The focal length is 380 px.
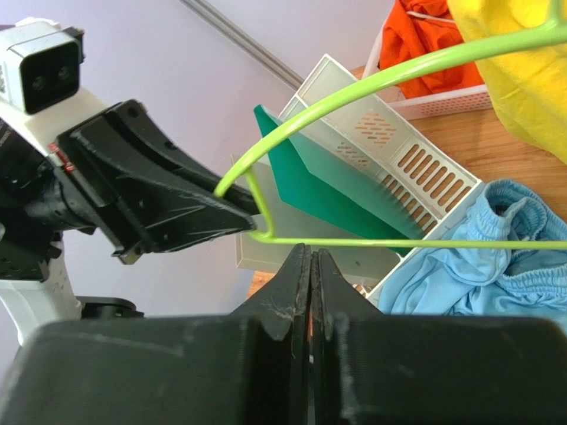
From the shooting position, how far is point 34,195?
0.316 metres

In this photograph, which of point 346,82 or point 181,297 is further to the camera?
point 181,297

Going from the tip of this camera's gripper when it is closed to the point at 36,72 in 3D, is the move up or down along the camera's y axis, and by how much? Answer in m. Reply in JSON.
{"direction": "up", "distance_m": 0.100}

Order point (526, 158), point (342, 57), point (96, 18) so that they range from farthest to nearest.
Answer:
point (342, 57)
point (96, 18)
point (526, 158)

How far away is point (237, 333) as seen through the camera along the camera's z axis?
36 millimetres

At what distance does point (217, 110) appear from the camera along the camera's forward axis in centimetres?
103.1

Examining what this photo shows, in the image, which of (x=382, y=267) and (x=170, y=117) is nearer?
(x=382, y=267)

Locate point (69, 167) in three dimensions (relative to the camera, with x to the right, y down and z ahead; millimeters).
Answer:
(-135, -29, 252)

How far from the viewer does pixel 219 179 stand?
0.269m

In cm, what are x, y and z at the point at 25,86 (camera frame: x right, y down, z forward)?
(-15.2, -7.5, 23.7)

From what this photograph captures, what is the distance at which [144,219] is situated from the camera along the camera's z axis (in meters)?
0.277

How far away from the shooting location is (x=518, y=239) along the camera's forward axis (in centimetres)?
48.9

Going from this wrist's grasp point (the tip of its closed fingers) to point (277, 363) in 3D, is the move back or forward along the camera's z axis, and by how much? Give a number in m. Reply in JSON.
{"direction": "back", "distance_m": 0.103}

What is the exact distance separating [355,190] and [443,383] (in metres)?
0.517

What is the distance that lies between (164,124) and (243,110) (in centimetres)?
22.5

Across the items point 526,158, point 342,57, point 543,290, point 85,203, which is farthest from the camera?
point 342,57

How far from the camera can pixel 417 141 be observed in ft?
2.451

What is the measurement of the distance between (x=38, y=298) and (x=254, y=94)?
2.715 feet

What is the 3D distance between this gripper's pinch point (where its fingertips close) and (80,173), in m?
0.180

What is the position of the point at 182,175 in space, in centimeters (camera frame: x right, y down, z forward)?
(-6.9, -2.6, 27.1)

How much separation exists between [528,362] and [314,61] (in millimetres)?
1143

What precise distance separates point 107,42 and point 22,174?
2.324 ft

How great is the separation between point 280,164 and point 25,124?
30.4 cm

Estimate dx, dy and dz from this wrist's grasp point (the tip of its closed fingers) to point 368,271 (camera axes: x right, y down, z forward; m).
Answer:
(0.126, 0.079, 0.456)

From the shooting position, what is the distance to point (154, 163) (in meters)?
0.264

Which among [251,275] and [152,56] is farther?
[251,275]

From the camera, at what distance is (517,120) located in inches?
14.93
